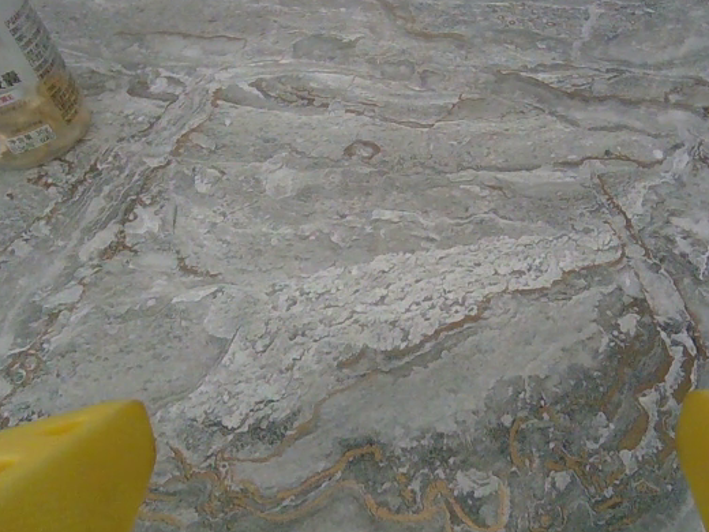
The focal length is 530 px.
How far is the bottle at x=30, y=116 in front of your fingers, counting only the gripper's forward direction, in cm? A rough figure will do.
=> ~12 cm
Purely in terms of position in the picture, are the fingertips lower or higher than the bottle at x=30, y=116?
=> lower
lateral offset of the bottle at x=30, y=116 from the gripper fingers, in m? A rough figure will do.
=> 0.14 m to the left
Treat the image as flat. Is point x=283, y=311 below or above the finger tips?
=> above
